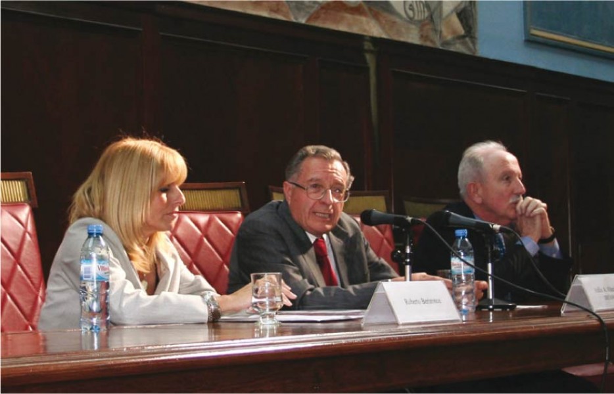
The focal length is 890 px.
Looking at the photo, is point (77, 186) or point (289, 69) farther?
point (289, 69)

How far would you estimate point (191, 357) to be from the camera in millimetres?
1293

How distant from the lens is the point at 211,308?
231 cm

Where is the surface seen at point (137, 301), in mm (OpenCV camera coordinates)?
(-440, 272, 2316)

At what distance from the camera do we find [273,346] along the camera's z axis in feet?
4.64

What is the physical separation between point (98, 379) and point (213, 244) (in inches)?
82.9

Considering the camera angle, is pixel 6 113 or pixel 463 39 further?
pixel 463 39

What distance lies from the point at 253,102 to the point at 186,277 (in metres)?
1.95

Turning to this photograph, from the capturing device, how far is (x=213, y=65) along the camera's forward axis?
176 inches

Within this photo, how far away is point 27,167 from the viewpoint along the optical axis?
3.76 m

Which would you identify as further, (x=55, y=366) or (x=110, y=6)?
(x=110, y=6)

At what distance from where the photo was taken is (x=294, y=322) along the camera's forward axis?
81.1 inches

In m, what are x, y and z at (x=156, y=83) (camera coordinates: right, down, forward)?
(-0.71, -0.54, 4.22)

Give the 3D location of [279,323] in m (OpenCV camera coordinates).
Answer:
(-0.06, 0.29, 2.03)

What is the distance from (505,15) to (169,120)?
268cm

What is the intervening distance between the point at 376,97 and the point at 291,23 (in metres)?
0.74

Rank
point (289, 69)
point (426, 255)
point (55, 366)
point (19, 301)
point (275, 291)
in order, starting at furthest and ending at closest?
point (289, 69) → point (426, 255) → point (19, 301) → point (275, 291) → point (55, 366)

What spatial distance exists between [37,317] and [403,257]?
1.12 m

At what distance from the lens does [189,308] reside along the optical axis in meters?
2.29

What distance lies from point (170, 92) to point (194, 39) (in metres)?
0.30

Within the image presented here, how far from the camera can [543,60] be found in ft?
20.1

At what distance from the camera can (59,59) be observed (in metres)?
3.89

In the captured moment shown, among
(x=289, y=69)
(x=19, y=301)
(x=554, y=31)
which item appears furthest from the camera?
(x=554, y=31)
